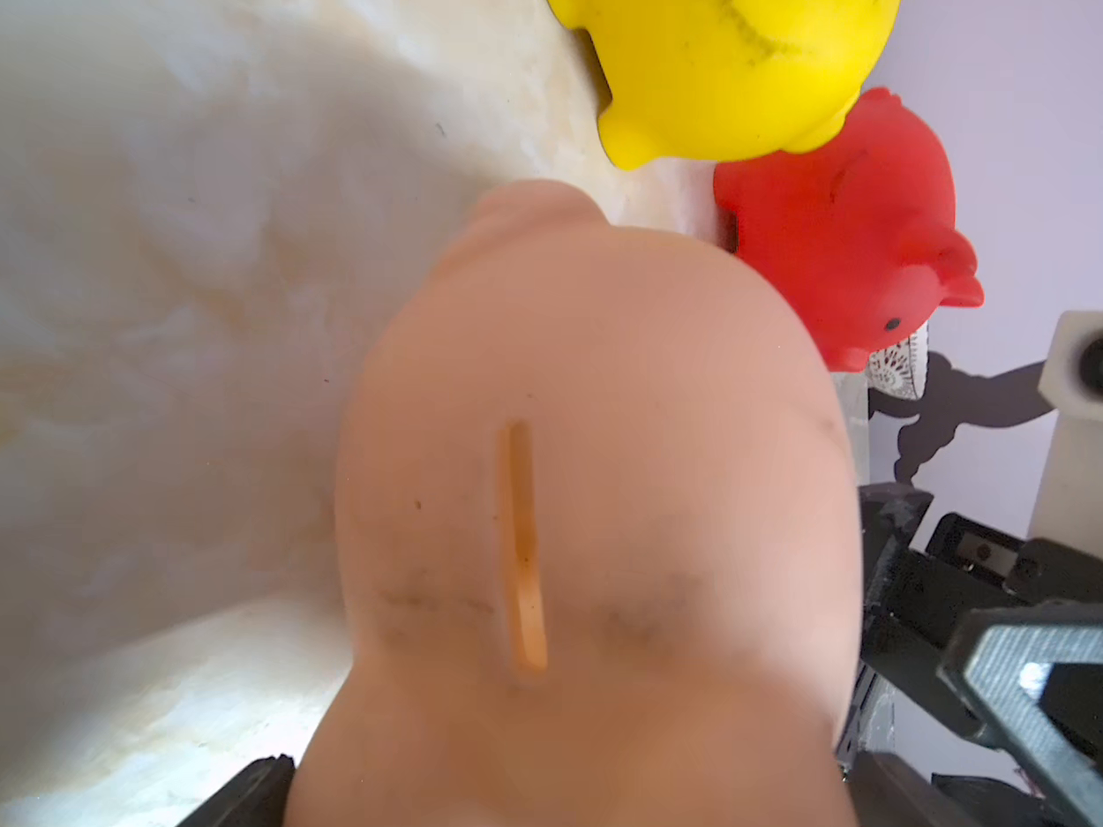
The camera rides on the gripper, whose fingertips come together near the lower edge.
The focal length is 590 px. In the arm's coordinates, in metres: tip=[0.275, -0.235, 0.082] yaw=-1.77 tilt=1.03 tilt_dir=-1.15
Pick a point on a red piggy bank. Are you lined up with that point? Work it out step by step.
Red piggy bank: at (847, 212)
Going straight down, the gripper lands at: (568, 793)
Offset right in the picture ~ 0.201 m
Offset up in the picture ~ 0.159 m
Picture right, in the arm's axes = (cos(yaw), sin(yaw)) = (cos(-1.77), sin(-1.77)) = (-0.198, -0.980)
Picture up, in the arm's axes = (-sin(yaw), cos(yaw)) = (0.980, -0.198)
Move = offset right * picture right + offset up * picture up = 0.201 * (-0.198, -0.980) + 0.159 * (0.980, -0.198) = (0.116, -0.228) m
Goal = tip + move = (0.275, -0.235) + (0.116, -0.228) = (0.391, -0.463) m
Length of the move = sqrt(0.116**2 + (-0.228)**2) = 0.256 m
Lined up (within 0.02 m)? 0.256 >= 0.02, so no
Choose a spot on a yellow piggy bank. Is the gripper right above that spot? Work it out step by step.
Yellow piggy bank: at (741, 40)
Going straight down, the gripper lands at: (568, 793)
Offset right in the picture ~ 0.085 m
Offset up in the picture ~ 0.167 m
Picture right, in the arm's axes = (cos(yaw), sin(yaw)) = (cos(-1.77), sin(-1.77)) = (-0.198, -0.980)
Picture up, in the arm's axes = (-sin(yaw), cos(yaw)) = (0.980, -0.198)
Move = offset right * picture right + offset up * picture up = 0.085 * (-0.198, -0.980) + 0.167 * (0.980, -0.198) = (0.147, -0.116) m
Goal = tip + move = (0.275, -0.235) + (0.147, -0.116) = (0.422, -0.351) m
Length of the move = sqrt(0.147**2 + (-0.116)**2) = 0.187 m
Lined up (within 0.02 m)? 0.187 >= 0.02, so no
